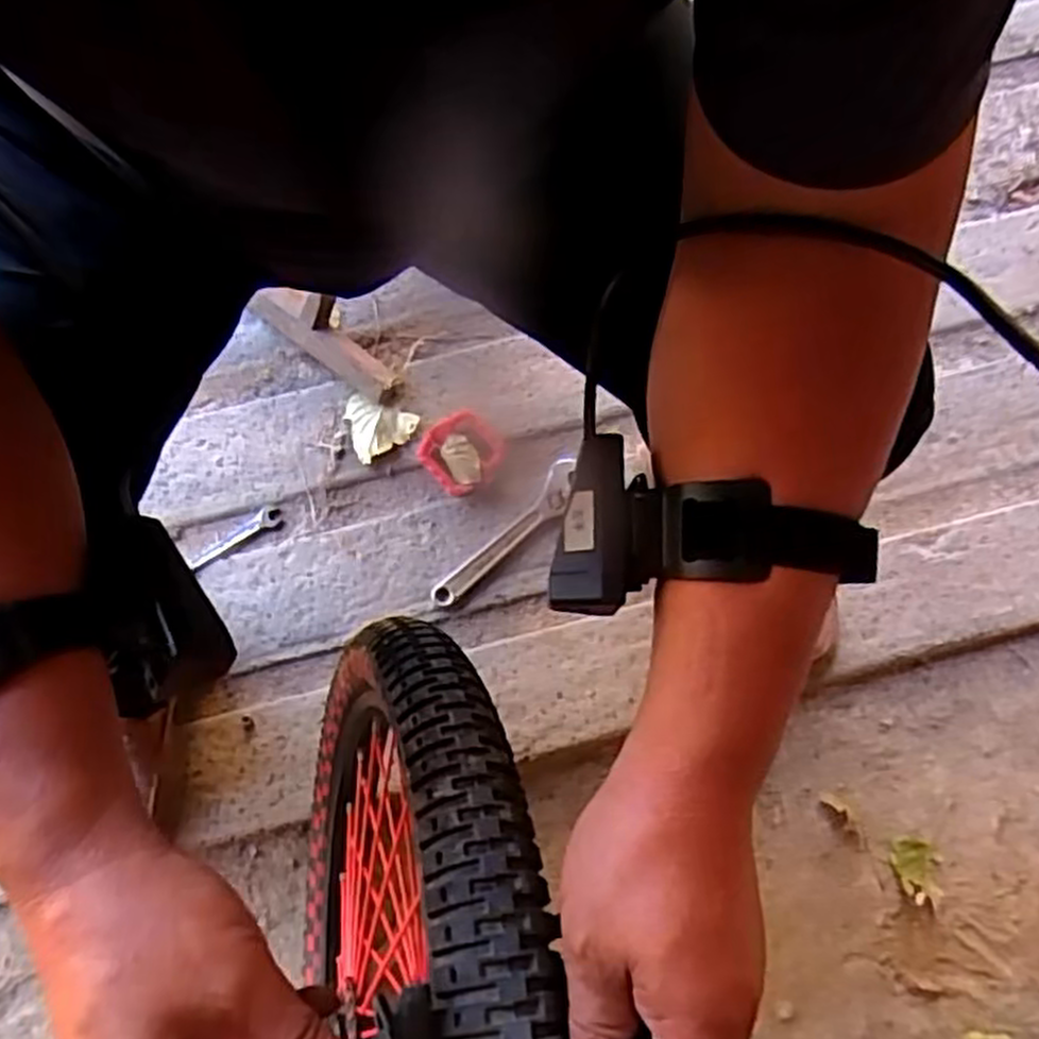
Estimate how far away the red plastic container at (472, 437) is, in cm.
82.1
